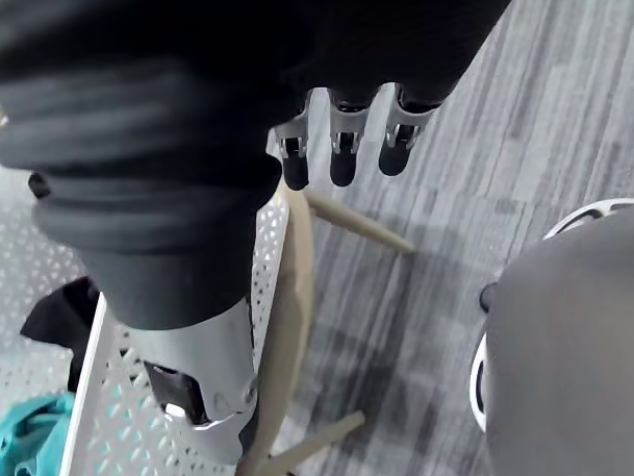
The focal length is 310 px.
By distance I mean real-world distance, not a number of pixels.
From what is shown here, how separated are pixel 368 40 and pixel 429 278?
59.8 cm

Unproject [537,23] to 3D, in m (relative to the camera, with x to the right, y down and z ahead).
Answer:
(0.415, -0.403, 0.619)

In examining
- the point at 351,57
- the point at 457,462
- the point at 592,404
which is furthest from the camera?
the point at 457,462

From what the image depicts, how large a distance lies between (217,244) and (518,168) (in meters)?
0.655

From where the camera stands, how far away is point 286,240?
27.5cm

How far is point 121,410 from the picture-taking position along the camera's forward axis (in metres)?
0.147

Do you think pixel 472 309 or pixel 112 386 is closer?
pixel 112 386

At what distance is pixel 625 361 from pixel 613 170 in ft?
1.834

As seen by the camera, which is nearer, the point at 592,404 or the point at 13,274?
the point at 592,404

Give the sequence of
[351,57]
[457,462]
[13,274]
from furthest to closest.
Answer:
[457,462] > [13,274] > [351,57]

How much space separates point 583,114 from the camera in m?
0.552

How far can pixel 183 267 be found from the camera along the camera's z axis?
0.062 meters

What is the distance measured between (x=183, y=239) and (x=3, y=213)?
1.132 feet

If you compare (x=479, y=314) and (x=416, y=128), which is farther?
(x=479, y=314)

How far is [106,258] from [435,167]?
67.5cm

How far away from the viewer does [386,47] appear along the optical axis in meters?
0.066

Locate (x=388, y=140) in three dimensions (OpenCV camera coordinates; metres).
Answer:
(0.034, -0.047, 0.154)

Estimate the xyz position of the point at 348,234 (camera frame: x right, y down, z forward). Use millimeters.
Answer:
(70, -7, 717)

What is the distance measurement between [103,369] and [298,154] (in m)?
0.135

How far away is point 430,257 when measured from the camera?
61.9 cm

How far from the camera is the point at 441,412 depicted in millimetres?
551

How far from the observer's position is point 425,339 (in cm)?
59.0

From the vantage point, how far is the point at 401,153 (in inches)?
6.19
